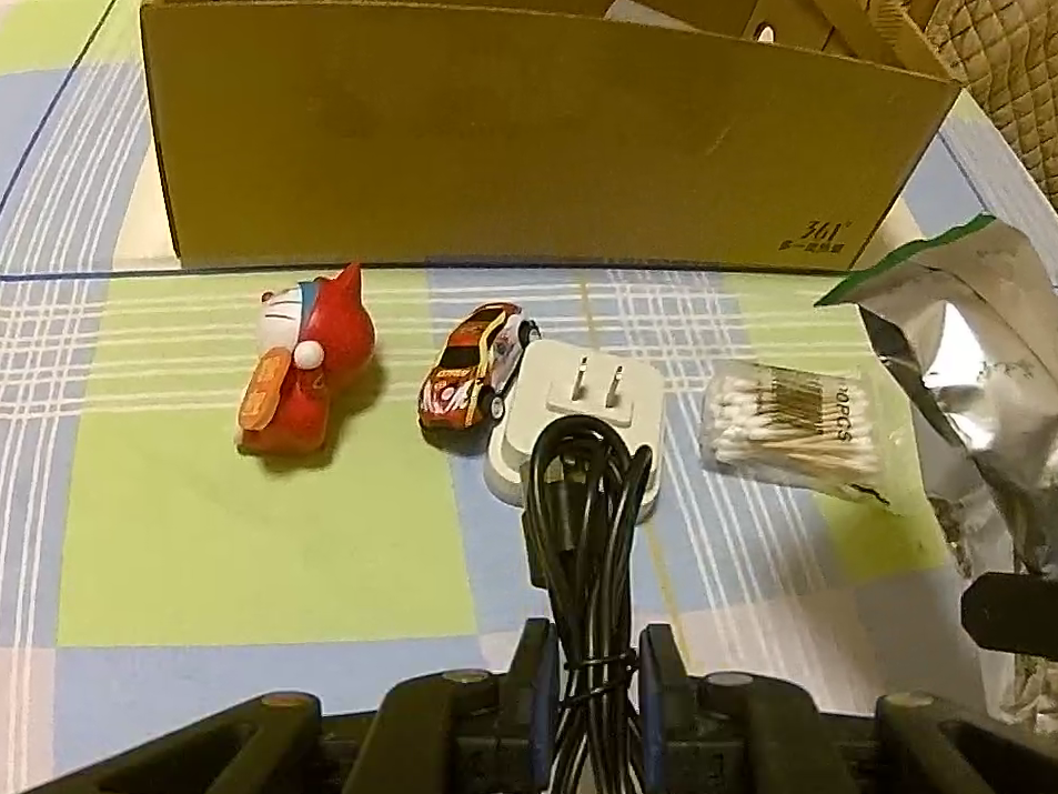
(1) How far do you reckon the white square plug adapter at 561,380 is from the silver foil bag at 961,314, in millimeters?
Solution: That's roughly 163 millimeters.
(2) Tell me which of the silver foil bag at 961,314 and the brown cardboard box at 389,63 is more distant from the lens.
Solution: I think the brown cardboard box.
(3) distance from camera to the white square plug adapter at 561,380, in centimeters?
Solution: Approximately 30.5 centimeters.
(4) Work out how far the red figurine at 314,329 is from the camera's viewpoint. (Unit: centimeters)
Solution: It's 27.7 centimeters away.
